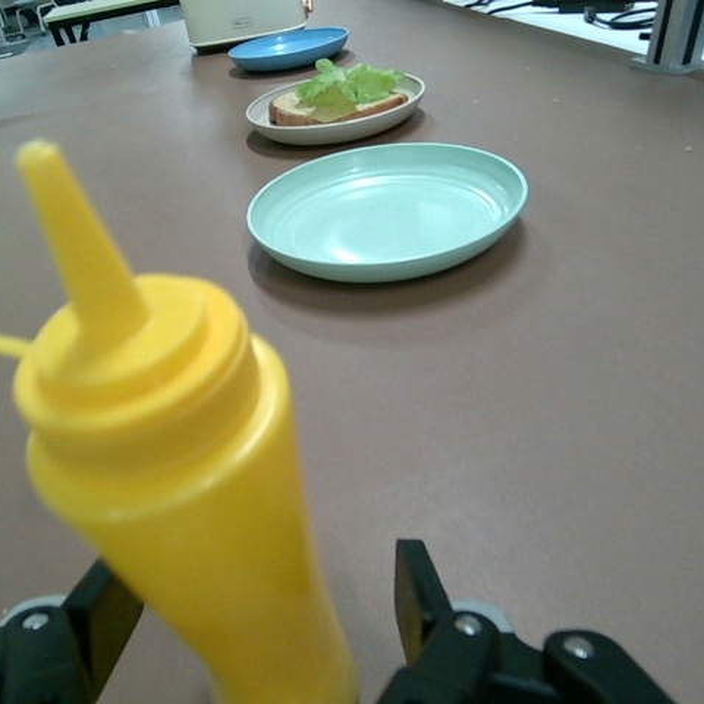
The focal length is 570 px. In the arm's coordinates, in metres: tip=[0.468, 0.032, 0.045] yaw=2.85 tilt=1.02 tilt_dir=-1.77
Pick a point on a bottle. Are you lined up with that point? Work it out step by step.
Bottle: at (175, 471)
Where the gripper would land, going straight down: (304, 645)
Error right in the picture ≈ 0.005 m, ignoring height (the point only appears left of the landing spot because of the viewpoint)
Error up in the picture ≈ -0.036 m, ignoring height (the point only appears above the landing spot because of the viewpoint)
Picture right, in the arm's axes = (cos(yaw), sin(yaw)) = (cos(2.85), sin(2.85)) = (-0.958, 0.287)
Picture up, in the arm's axes = (-sin(yaw), cos(yaw)) = (-0.287, -0.958)
Move = error right × picture right + error up × picture up = 0.005 × (-0.958, 0.287) + (-0.036) × (-0.287, -0.958) = (0.006, 0.036) m
New position = tip + move = (0.468, 0.032) + (0.006, 0.036) = (0.474, 0.068) m
Distance to move = √(0.006² + 0.036²) = 0.036 m
Lined up (within 0.02 m)? 0.036 ≥ 0.02, so no
